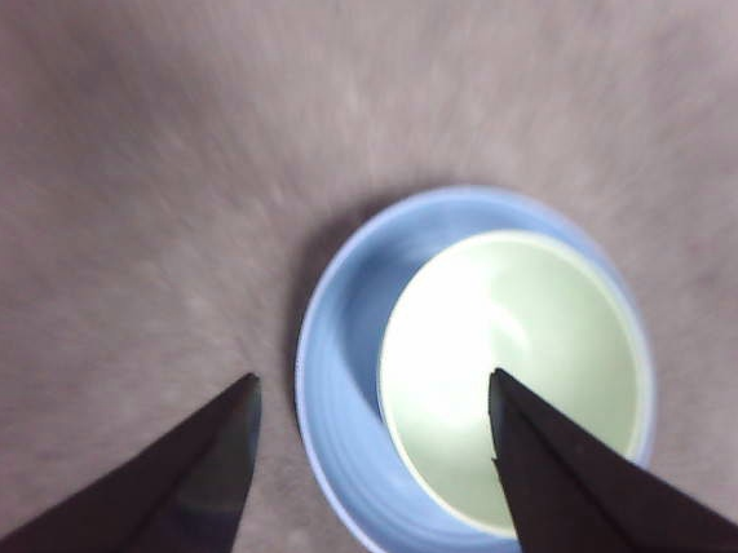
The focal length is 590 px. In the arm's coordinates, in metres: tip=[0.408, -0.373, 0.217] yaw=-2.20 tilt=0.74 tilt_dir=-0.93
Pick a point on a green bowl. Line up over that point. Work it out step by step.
Green bowl: at (515, 301)
Where the gripper would land: (285, 427)
Offset right in the image ≈ 0.124 m
Offset up in the image ≈ 0.067 m
Image right, in the arm's axes = (cos(yaw), sin(yaw)) = (cos(-2.20), sin(-2.20)) = (-0.589, -0.808)
Image up, in the arm's axes = (-sin(yaw), cos(yaw)) = (0.808, -0.589)
Move = offset right × image right + offset up × image up = 0.124 × (-0.589, -0.808) + 0.067 × (0.808, -0.589) = (-0.019, -0.140) m
New position = tip + move = (0.408, -0.373) + (-0.019, -0.140) = (0.389, -0.513) m
Distance to move = √((-0.019)² + (-0.140)²) = 0.141 m
Already lined up (within 0.02 m)? 0.141 ≥ 0.02, so no
